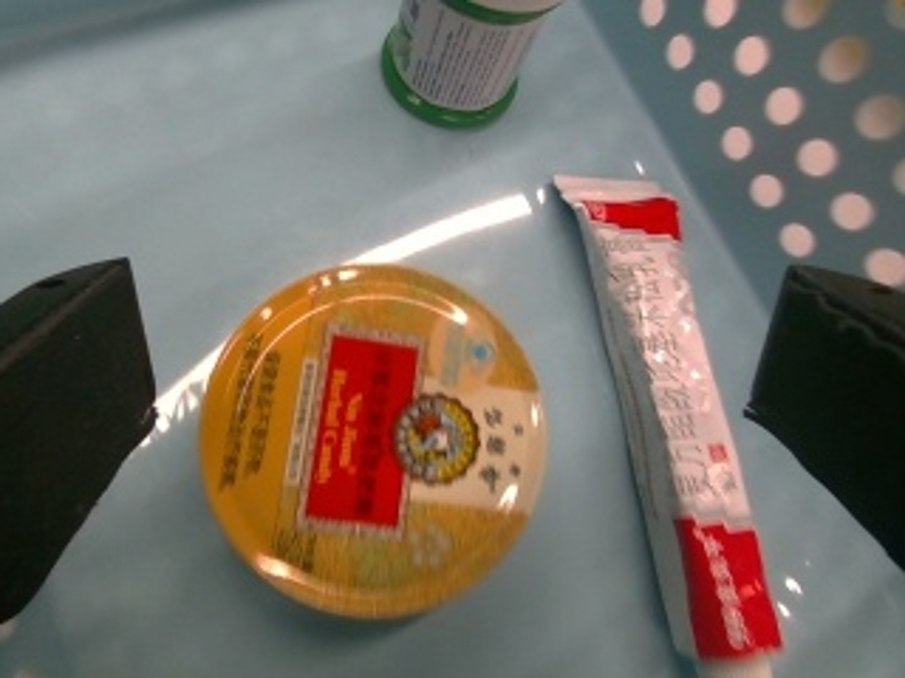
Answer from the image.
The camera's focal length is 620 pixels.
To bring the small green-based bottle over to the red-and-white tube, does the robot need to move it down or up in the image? down
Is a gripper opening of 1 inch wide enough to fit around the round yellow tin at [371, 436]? no
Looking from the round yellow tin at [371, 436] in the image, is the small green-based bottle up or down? up
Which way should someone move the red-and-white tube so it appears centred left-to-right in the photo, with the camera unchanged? left
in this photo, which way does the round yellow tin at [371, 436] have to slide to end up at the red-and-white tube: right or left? right
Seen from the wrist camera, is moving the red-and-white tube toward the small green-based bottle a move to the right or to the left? left
